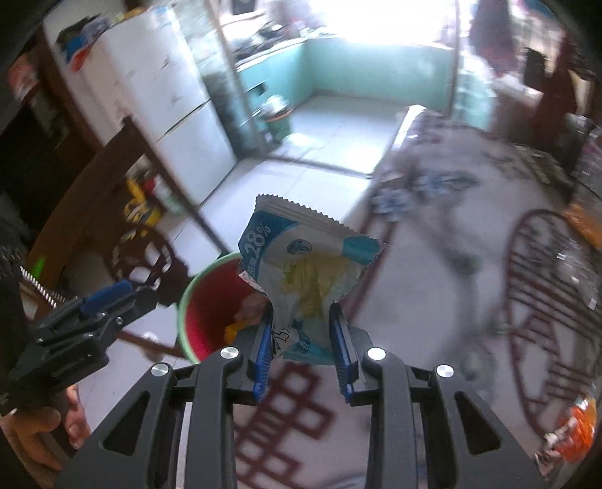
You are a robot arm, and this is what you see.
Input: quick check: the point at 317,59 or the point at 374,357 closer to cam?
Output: The point at 374,357.
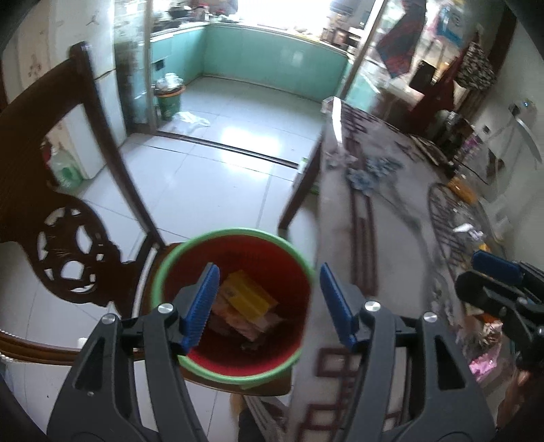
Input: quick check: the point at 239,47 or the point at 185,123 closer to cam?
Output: The point at 185,123.
